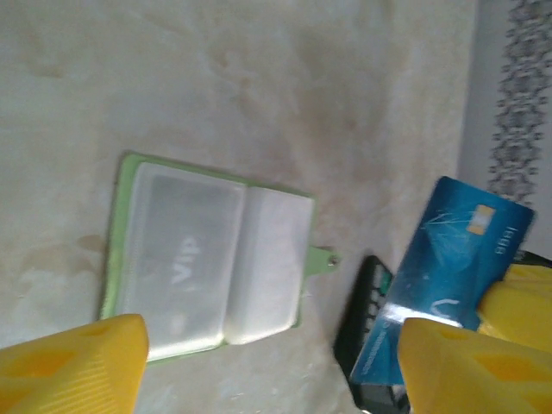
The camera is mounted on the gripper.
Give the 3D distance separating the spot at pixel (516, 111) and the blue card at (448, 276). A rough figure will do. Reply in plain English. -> Somewhere around 0.61 m.
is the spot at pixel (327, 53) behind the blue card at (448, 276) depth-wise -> yep
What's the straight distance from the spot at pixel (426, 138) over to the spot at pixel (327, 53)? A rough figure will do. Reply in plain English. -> Roughly 0.25 m in a straight line.
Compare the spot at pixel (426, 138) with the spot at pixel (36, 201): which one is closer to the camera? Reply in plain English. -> It's the spot at pixel (36, 201).
